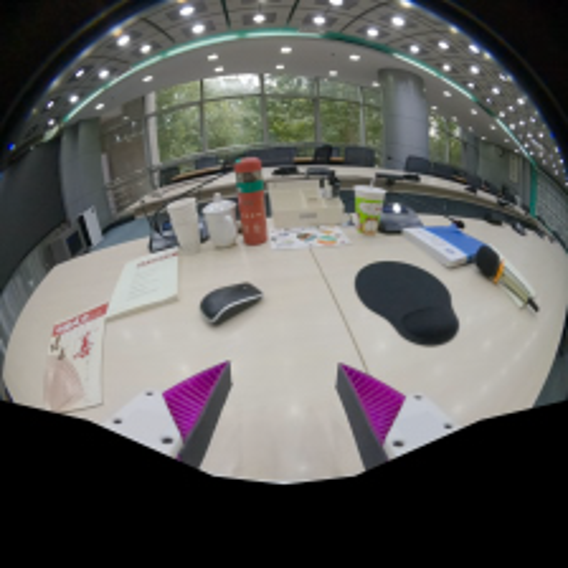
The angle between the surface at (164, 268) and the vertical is 89 degrees.
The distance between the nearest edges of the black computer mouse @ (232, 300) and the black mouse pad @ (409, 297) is 6.6 inches.
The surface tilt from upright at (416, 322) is 82 degrees.
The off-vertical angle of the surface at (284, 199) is 55 degrees.
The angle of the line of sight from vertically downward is 55 degrees.
